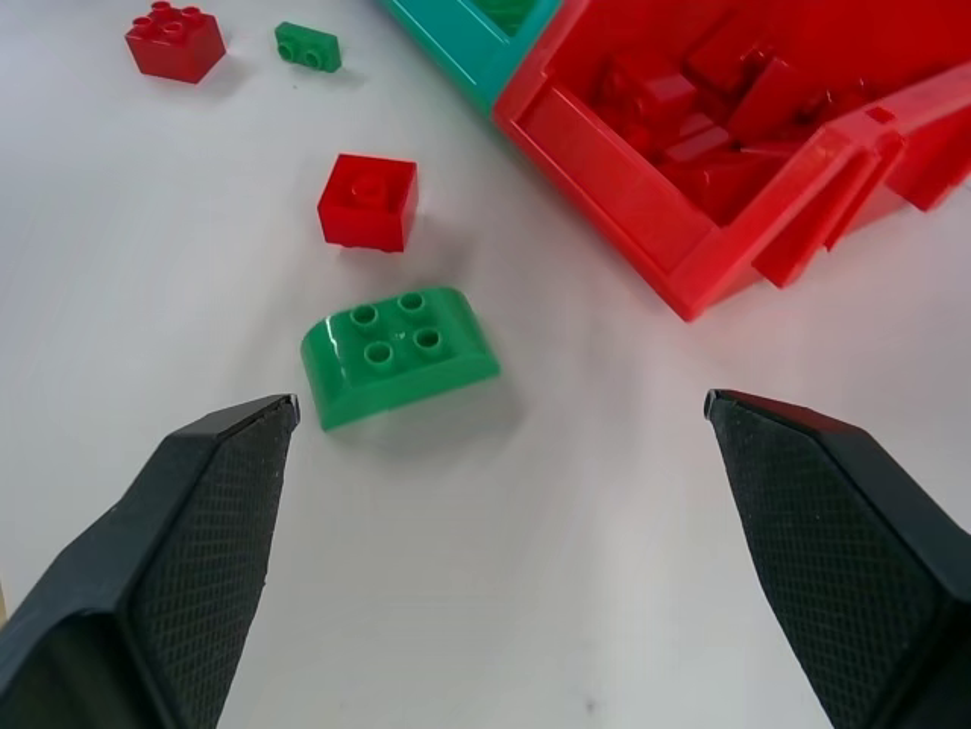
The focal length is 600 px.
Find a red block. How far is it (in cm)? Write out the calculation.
Pixel: (369, 201)
Endpoints: (363, 247), (373, 158)
Size in pixels = sqrt((373 - 363)^2 + (247 - 158)^2) = 90 px
Physical size: about 3.5 cm
Depth = focal length * physical size / size in pixels = 600 * 3.5 / 90 = 23.3 cm
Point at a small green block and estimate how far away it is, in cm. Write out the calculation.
Pixel: (392, 353)
Endpoints: (310, 378), (478, 325)
Size in pixels = sqrt((478 - 310)^2 + (378 - 325)^2) = 176 px
Physical size: about 5.7 cm
Depth = focal length * physical size / size in pixels = 600 * 5.7 / 176 = 19.4 cm
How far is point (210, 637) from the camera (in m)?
0.068
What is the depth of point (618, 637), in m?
0.163
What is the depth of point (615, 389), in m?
0.208
